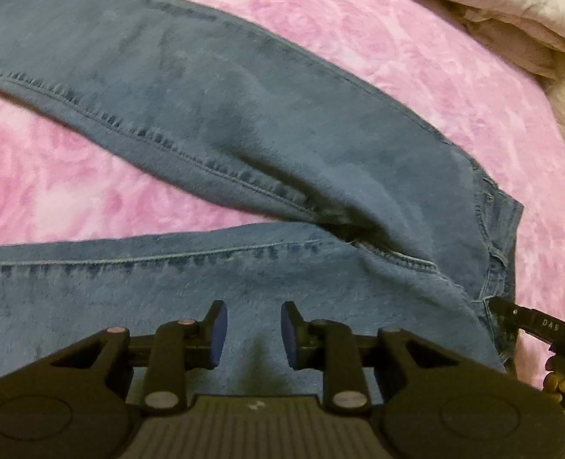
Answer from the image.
Input: Locate a pink rose-patterned blanket and estimate the distance from the camera (centimetres).
Output: (4, 171), 18 centimetres
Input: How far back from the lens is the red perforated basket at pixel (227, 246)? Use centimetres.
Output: no red perforated basket visible
Input: Estimate how far from the lens the spot at (277, 266) is. Use centimetres.
Output: 24 centimetres
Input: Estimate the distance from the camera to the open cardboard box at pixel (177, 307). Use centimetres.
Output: can't see any open cardboard box
